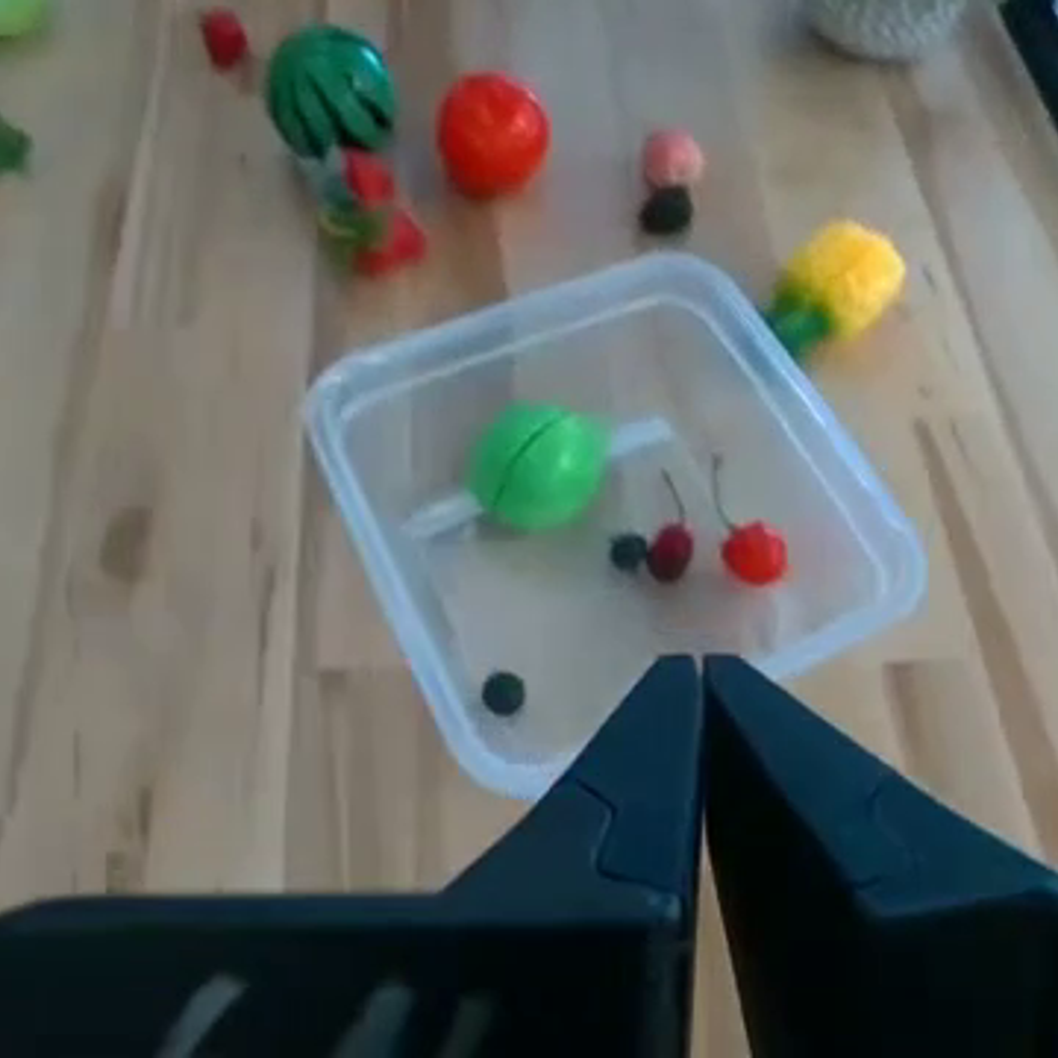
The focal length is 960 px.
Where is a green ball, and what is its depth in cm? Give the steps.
Location: (536, 465)
Endpoints: (517, 530), (558, 407)
Span in the image = sqrt((558 - 517)^2 + (530 - 407)^2) = 130 px
Real span ≈ 4.9 cm
Depth = focal length * real span / span in the image = 960 * 4.9 / 130 = 36.2 cm
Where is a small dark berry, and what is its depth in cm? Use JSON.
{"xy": [668, 204], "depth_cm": 46.2}
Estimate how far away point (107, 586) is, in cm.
35.9
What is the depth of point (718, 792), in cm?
9.0
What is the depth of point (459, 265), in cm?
45.0
